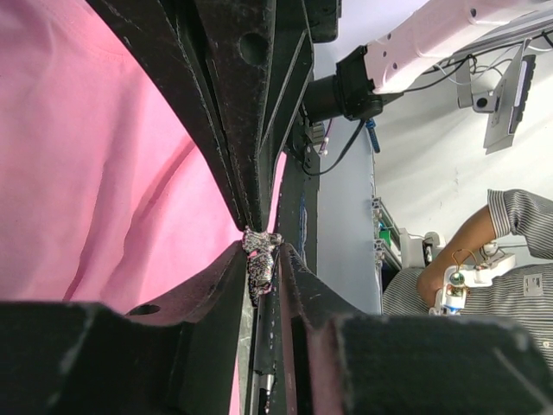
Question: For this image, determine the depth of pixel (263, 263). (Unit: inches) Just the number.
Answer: 5.6

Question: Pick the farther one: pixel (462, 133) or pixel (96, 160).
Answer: pixel (462, 133)

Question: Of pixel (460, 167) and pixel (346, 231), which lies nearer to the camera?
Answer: pixel (346, 231)

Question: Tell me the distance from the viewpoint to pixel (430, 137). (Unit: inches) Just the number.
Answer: 48.6

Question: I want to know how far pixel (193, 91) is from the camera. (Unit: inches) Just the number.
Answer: 3.7

